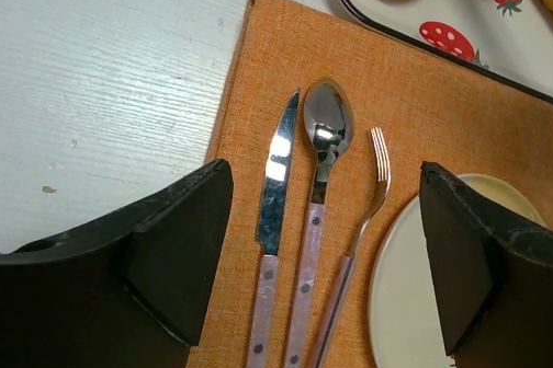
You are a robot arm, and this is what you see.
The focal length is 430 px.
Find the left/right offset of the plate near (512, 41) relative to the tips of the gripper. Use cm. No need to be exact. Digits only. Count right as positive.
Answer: 18
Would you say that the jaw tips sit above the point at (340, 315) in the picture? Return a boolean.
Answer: True
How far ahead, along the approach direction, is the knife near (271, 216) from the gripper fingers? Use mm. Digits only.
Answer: 55
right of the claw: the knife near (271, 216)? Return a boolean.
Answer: False
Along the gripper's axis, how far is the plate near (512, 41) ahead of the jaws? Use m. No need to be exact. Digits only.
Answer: 0.27
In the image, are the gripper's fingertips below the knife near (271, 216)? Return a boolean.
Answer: False
